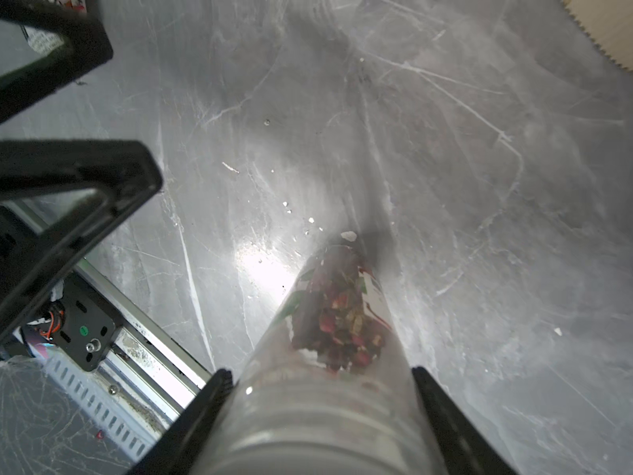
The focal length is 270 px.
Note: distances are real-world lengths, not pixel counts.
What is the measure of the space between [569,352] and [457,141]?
0.176 meters

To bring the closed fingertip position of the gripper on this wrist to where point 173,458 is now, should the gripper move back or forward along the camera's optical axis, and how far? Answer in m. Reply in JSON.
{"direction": "back", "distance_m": 0.035}

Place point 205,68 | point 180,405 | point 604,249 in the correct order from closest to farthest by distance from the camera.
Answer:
point 604,249, point 205,68, point 180,405

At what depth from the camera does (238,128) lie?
23.8cm

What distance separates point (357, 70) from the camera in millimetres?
217

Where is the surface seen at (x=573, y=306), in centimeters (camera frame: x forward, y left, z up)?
(20.8, -19.7, -5.0)

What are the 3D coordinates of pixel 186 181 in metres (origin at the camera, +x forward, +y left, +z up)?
(0.253, 0.125, 0.051)

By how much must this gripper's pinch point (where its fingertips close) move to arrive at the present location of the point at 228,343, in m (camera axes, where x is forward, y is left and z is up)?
(0.166, 0.086, -0.048)

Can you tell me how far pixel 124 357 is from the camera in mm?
288

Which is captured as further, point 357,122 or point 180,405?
point 180,405

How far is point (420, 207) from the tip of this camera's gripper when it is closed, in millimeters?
166

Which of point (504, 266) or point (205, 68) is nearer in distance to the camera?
point (504, 266)

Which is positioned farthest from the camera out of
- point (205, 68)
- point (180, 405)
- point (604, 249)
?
point (180, 405)

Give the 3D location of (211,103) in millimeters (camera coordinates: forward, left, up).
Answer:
(240, 97, 115)

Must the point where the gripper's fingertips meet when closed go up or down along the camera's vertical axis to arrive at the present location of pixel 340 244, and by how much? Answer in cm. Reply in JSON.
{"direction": "up", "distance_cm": 4.4}

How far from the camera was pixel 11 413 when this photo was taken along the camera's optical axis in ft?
1.043

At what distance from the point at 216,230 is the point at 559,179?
0.284 metres

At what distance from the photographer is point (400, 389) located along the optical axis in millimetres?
76

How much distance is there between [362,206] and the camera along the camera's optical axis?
22.7cm

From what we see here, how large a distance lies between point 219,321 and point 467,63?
297 millimetres

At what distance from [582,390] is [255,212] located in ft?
0.973

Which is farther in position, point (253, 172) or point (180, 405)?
point (180, 405)

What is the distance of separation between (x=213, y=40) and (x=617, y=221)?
352mm

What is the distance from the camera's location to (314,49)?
22.1cm

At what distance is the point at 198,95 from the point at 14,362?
1.190 ft

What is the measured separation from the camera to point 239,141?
23.9 centimetres

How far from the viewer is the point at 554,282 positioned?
20.9cm
